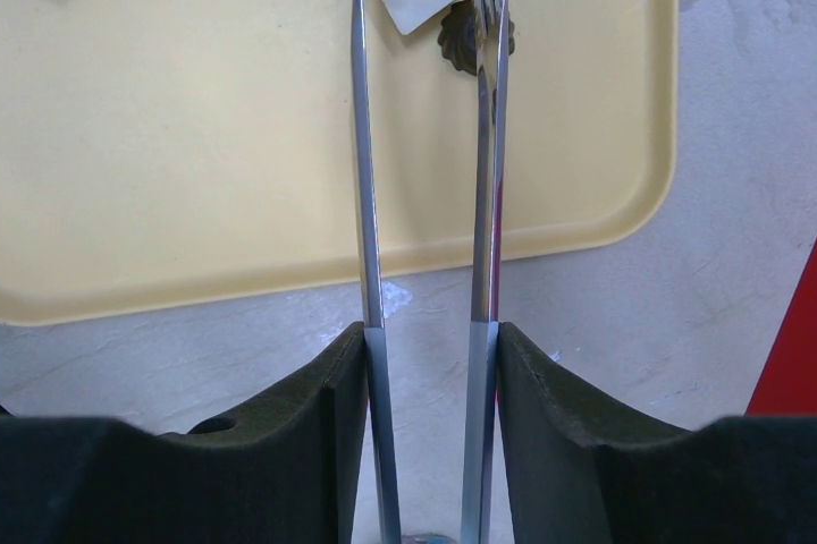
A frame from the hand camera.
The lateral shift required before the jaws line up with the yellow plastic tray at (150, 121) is 113mm to the left.
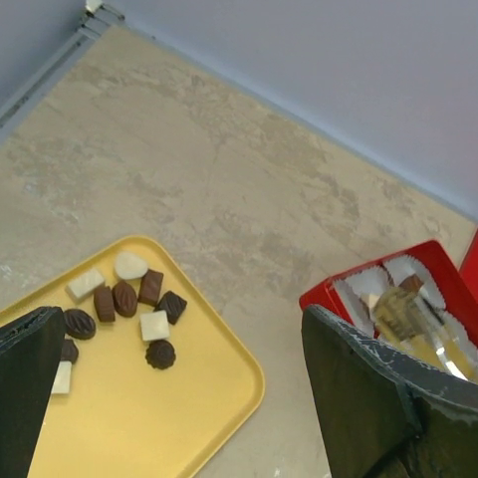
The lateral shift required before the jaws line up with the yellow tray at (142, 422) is 47mm to the left.
